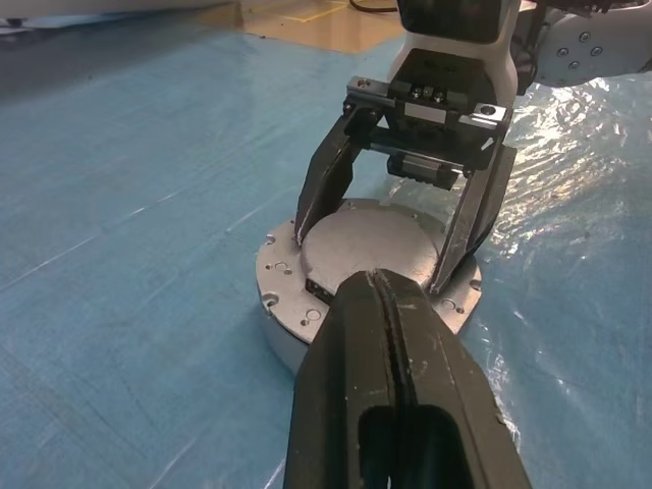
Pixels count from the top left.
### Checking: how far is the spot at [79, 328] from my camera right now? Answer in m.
Around 0.188 metres.

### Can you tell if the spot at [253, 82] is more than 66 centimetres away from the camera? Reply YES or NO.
NO.

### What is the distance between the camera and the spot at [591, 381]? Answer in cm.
Around 17.2 centimetres.

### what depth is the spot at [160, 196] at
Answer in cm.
Around 27.0 centimetres.

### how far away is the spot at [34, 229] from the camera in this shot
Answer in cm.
Around 24.4 centimetres.

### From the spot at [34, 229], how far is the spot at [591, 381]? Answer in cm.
Around 31.2 centimetres.

